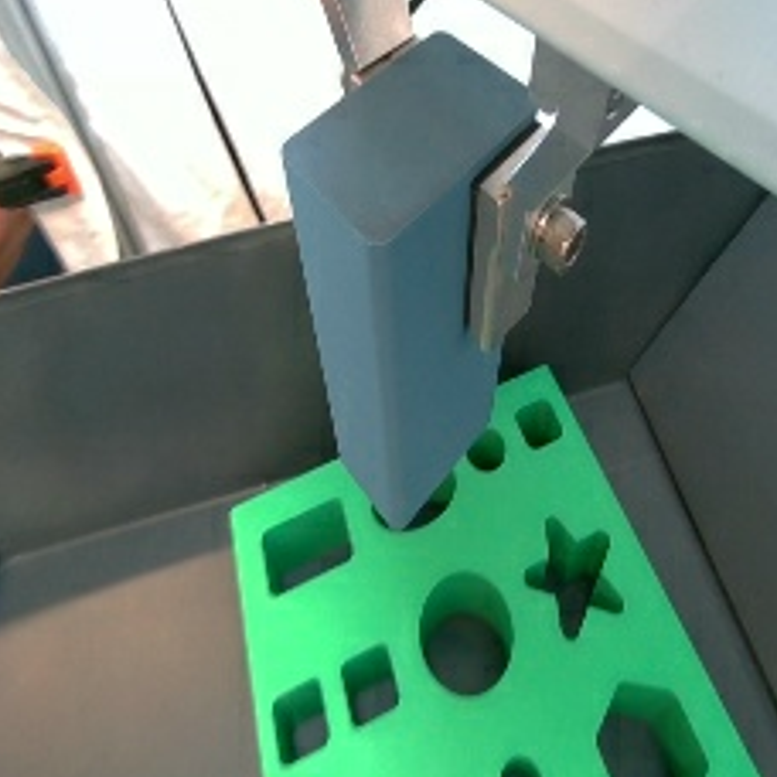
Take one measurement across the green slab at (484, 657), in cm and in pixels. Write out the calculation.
Real size ≈ 22.7 cm
Edges: (265, 757), (656, 580)
Apparent size = √((656 - 265)² + (757 - 580)²) = 429 px
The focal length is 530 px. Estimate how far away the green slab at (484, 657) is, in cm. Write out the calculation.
Distance = focal length × real size / apparent size = 530 × 22.7 / 429 = 28.0 cm
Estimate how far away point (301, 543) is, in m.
0.358
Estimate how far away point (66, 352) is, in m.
0.323
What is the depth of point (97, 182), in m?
0.333
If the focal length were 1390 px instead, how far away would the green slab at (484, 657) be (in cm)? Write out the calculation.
Distance = focal length × real size / apparent size = 1390 × 22.7 / 429 = 73.6 cm
